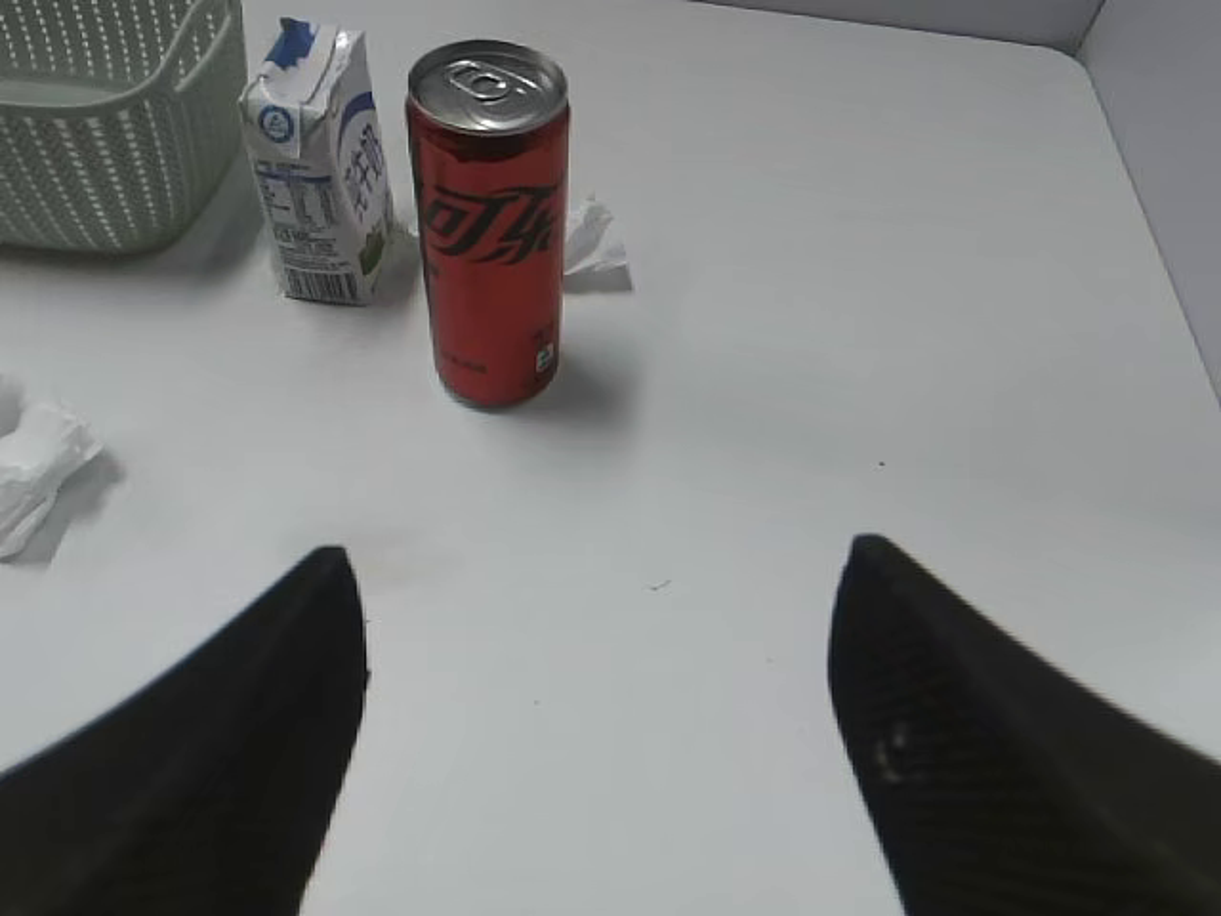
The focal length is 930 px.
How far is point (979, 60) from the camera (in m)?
0.62
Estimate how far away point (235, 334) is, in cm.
42.4
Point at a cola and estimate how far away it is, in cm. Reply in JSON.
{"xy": [493, 224], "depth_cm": 32.8}
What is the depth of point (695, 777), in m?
0.32
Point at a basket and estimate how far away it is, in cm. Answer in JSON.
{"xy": [105, 119], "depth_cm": 36.8}
